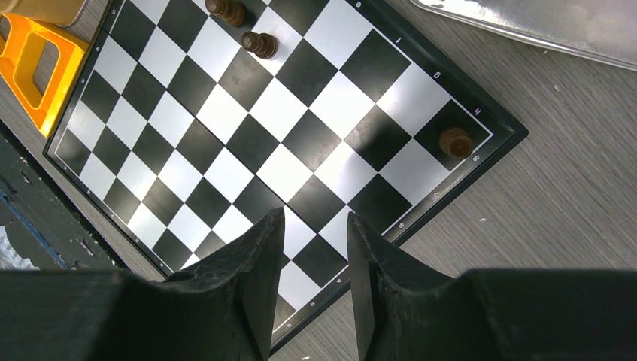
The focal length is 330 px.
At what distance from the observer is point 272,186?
240 millimetres

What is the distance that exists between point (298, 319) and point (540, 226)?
18.9cm

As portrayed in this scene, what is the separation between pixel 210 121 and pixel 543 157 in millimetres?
226

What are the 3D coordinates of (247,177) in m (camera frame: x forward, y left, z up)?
(0.244, 0.053, 0.002)

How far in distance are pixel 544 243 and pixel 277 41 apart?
22.1cm

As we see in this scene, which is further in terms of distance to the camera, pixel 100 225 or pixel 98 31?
pixel 100 225

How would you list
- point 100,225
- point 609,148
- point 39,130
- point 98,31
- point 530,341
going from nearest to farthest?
point 530,341
point 609,148
point 98,31
point 39,130
point 100,225

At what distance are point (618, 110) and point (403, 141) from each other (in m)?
0.121

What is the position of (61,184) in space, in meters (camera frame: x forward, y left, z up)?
(0.328, 0.261, -0.004)

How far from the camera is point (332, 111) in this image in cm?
21.5

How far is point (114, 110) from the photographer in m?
0.265

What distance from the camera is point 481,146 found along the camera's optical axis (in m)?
0.194

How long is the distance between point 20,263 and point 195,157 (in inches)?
11.62

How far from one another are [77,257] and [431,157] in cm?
37.1

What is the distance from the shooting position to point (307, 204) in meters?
0.236

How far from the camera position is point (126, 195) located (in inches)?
11.12

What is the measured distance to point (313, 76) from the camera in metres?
0.213

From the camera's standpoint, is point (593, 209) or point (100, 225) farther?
point (100, 225)

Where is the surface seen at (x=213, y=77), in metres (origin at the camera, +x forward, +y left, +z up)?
(0.233, 0.075, 0.074)

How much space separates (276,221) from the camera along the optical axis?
5.00 inches

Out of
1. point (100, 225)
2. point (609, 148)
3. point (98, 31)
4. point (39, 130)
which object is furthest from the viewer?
point (100, 225)

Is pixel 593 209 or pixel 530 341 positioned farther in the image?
pixel 593 209

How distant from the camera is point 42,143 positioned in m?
0.320
